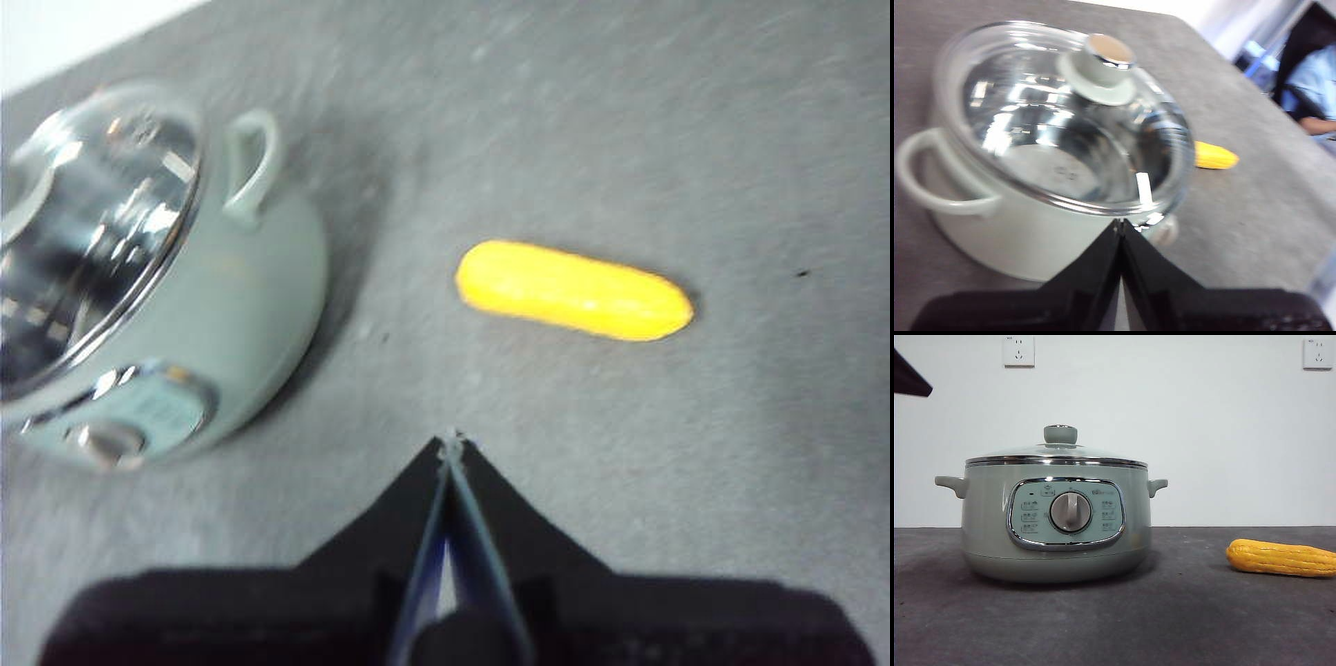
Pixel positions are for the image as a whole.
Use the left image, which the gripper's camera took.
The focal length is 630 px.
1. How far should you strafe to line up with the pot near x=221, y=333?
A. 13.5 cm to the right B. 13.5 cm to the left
B.
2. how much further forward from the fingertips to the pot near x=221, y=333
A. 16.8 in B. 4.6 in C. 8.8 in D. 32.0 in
C.
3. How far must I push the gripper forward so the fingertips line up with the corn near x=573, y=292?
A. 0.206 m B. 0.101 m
A.
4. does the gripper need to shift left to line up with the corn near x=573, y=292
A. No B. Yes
A.
